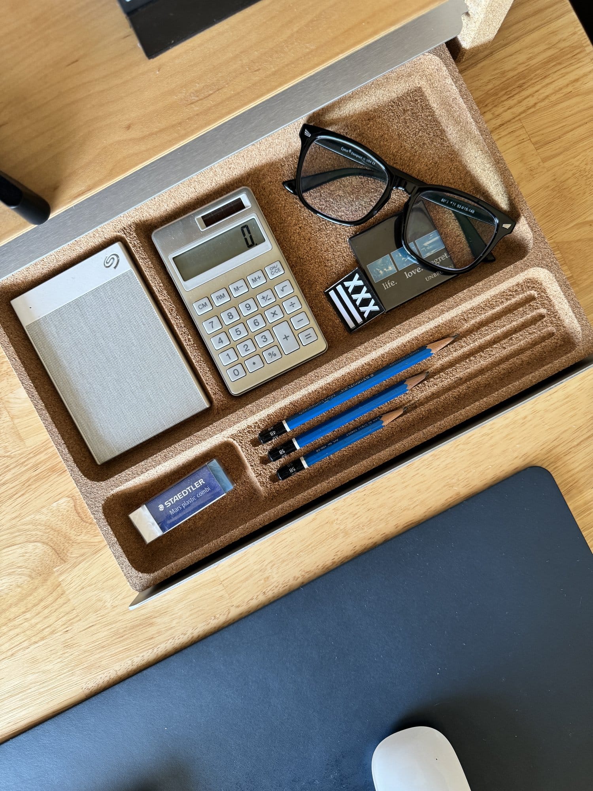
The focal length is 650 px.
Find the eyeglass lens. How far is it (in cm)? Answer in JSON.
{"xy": [448, 229], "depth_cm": 40.9}
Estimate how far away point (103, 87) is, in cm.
30.5
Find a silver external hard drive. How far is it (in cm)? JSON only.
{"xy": [110, 352], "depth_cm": 39.8}
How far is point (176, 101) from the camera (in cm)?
30.4
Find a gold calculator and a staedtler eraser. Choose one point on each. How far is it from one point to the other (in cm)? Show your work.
Gold calculator: pixel (239, 291), depth ≈ 39.9 cm
Staedtler eraser: pixel (181, 500), depth ≈ 40.3 cm
Gap across the image ≈ 13.5 cm
Depth gap = 40.3 - 39.9 = 0.4 cm
Distance = √(gap across the image² + depth gap²) = √(13.5² + 0.4²) = 13.5 cm
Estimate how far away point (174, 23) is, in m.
0.296
